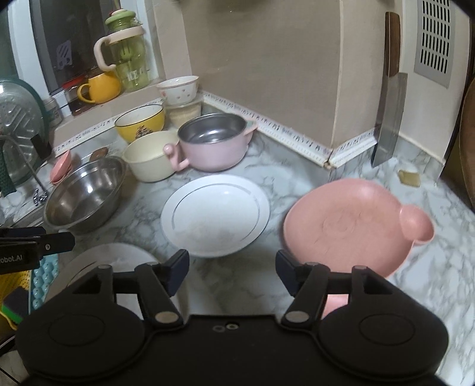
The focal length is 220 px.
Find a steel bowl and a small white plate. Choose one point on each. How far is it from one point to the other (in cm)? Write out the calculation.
Steel bowl: pixel (86, 199), depth ≈ 38.0 cm
Small white plate: pixel (215, 215), depth ≈ 32.1 cm
Gap across the image ≈ 27.5 cm
Depth gap = 38.0 - 32.1 = 5.9 cm
Distance = √(gap across the image² + depth gap²) = √(27.5² + 5.9²) = 28.1 cm
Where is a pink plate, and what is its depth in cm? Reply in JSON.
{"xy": [348, 223], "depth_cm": 28.1}
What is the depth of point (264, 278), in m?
0.245
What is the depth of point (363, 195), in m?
0.296
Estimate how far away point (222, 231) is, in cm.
30.0
